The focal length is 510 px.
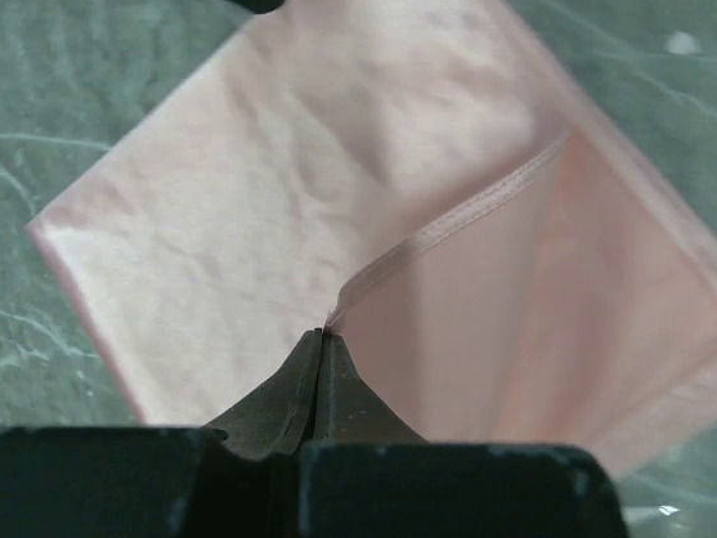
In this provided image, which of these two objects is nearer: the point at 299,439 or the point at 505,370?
the point at 299,439

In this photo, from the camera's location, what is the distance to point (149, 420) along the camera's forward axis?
0.245m

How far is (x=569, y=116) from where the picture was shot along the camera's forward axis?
0.200 m

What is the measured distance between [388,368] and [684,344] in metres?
0.111

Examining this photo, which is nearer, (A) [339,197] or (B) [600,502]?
(B) [600,502]

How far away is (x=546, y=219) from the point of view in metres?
0.200

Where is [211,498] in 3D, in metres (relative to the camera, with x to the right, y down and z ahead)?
(-0.012, 0.018, 0.039)

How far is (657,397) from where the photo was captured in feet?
0.617

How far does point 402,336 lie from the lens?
20.3cm

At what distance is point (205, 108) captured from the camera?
24.0cm

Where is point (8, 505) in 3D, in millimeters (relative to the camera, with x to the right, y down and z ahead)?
(-22, 15, 30)

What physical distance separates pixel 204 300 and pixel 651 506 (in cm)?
20.6

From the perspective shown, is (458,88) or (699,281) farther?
(458,88)

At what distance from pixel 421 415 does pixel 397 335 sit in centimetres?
3.5

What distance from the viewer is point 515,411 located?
0.201 metres

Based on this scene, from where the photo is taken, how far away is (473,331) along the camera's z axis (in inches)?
8.02

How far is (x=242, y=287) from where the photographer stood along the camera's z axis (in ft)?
0.766

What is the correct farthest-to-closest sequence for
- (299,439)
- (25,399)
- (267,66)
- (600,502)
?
1. (25,399)
2. (267,66)
3. (299,439)
4. (600,502)

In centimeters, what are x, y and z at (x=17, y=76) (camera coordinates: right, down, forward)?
(-18.5, -10.5, 27.0)

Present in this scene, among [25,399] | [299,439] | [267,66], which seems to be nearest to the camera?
[299,439]

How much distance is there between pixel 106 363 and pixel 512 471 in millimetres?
263

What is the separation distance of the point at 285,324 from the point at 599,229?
13.6cm

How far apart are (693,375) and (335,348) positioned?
14.3cm
